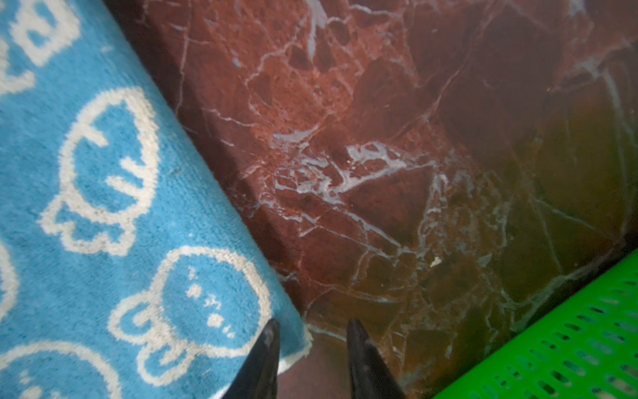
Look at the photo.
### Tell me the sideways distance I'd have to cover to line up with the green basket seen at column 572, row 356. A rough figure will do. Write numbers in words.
Right by twelve centimetres

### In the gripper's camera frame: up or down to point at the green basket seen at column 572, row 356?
Down

